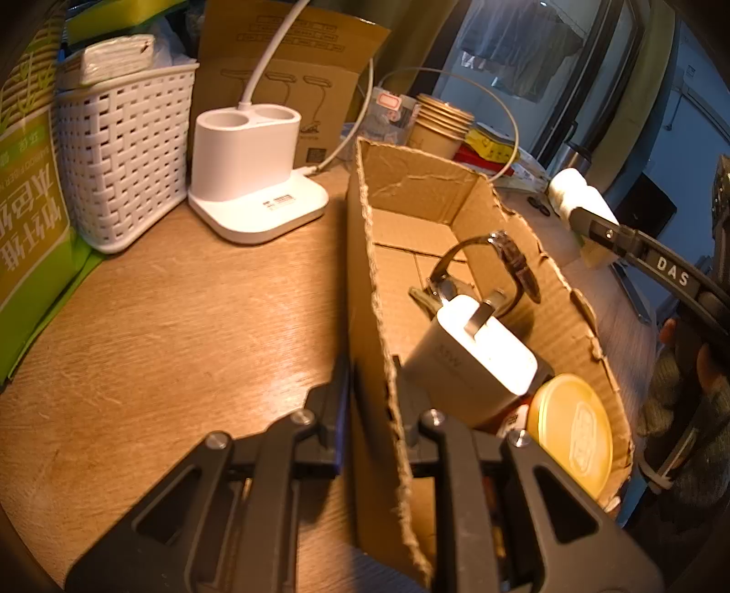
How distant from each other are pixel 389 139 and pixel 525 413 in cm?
27.4

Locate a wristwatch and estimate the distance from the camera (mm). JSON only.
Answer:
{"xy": [507, 260], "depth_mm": 145}

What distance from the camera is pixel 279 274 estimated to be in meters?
0.172

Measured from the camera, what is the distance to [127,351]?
4.18 inches

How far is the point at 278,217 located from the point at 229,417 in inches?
5.49

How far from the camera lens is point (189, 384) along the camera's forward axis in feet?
0.364

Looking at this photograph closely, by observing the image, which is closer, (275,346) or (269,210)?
(275,346)

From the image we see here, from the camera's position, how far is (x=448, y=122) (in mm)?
257

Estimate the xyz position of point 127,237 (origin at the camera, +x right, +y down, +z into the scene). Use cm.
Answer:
(-16.0, -3.9, 13.7)

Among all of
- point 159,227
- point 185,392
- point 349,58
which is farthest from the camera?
point 349,58

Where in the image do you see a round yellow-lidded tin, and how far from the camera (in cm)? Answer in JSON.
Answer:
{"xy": [570, 429], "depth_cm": 7.3}

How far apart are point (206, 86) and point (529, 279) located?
28.4 cm

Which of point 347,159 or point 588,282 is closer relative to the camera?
point 347,159

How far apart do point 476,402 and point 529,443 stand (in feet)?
0.130

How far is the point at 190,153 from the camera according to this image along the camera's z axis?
18.9 cm

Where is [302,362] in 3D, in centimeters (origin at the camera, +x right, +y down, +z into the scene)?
(-3.1, 3.5, 13.9)

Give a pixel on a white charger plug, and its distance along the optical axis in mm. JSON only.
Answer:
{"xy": [475, 361], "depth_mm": 95}

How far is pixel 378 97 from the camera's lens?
0.232 m

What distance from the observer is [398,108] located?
23.4cm

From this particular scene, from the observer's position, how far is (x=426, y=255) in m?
0.228
